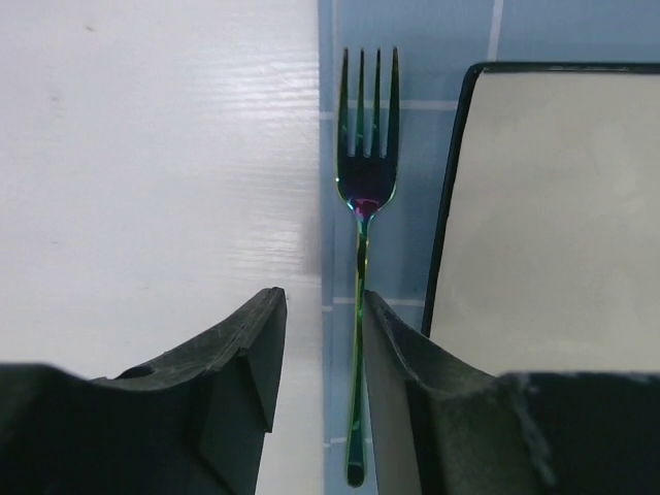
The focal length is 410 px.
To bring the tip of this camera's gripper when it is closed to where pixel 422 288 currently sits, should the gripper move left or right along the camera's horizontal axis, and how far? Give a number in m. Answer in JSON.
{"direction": "right", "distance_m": 0.042}

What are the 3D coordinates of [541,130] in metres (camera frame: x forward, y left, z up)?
(0.139, -0.072, 0.042)

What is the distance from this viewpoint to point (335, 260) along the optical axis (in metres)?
0.174

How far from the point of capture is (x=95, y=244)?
0.189m

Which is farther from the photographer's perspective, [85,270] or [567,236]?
[85,270]

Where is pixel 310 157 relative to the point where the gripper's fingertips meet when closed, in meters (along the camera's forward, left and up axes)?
(0.011, 0.005, 0.054)

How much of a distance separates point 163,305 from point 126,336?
1.23 inches

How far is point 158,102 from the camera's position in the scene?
0.161m

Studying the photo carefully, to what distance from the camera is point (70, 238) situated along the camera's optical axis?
19.0 cm

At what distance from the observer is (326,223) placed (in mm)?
169

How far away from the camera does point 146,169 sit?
172 millimetres

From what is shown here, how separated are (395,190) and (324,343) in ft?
0.263

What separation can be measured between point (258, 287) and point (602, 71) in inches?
5.99

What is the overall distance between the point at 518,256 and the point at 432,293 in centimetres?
3.7

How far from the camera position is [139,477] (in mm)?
46

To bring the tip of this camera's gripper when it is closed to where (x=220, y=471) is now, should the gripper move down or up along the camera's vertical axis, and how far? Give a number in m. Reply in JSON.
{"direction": "down", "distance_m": 0.024}

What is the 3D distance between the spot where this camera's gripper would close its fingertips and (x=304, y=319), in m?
0.042

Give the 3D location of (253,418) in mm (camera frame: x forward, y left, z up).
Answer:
(92, 19, -38)

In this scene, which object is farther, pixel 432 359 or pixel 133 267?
pixel 133 267

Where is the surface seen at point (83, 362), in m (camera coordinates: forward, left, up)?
(0.217, 0.137, -0.060)

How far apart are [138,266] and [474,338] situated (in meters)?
0.157

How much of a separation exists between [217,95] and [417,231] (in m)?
0.096

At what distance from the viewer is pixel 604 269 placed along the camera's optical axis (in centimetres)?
15.4

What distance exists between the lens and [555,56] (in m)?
0.136

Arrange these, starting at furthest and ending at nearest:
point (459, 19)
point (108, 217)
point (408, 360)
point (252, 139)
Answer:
point (108, 217) → point (252, 139) → point (459, 19) → point (408, 360)

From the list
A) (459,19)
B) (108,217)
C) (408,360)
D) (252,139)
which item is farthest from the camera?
(108,217)

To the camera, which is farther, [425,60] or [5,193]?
[5,193]
